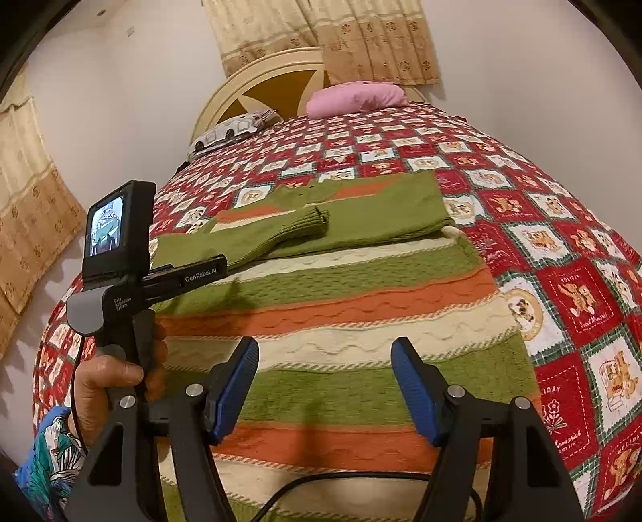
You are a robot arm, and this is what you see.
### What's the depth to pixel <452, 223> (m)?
Roughly 0.246 meters.

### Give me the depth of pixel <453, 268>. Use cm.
21.4 centimeters, roughly.

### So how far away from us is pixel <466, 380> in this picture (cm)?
14.0 centimeters, roughly.

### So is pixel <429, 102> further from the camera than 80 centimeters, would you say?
yes

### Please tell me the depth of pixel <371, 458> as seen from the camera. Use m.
Pixel <371, 458> sits about 0.125 meters away.

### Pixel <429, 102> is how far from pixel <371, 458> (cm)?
My estimate is 201.1 centimeters.

